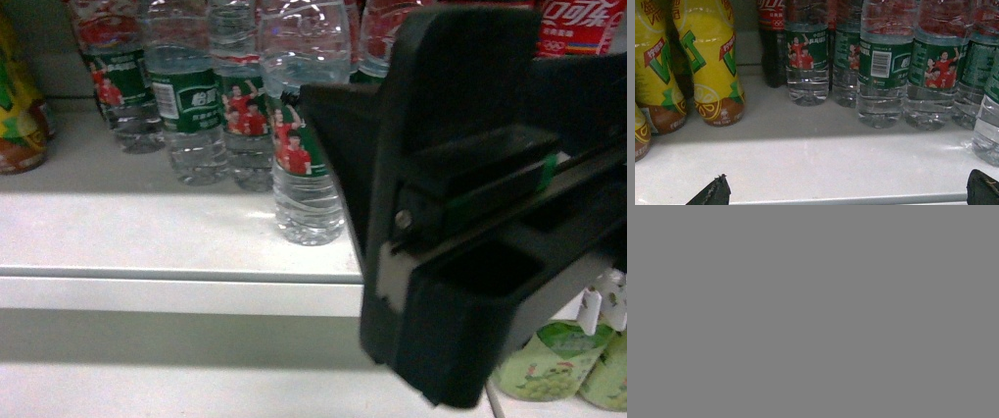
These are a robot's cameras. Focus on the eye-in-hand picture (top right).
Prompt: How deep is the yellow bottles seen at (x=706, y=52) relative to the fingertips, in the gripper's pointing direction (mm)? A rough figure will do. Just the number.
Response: 259

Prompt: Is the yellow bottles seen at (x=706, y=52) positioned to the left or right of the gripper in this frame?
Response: left

